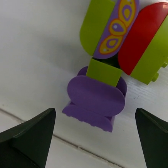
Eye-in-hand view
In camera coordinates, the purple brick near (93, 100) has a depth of 15.8 centimetres.
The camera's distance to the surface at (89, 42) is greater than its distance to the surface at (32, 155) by 3.6 centimetres.
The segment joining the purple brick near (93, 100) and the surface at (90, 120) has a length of 3.0 centimetres.
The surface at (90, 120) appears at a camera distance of 17.4 centimetres.
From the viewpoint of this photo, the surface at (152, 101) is 16.9 centimetres away.
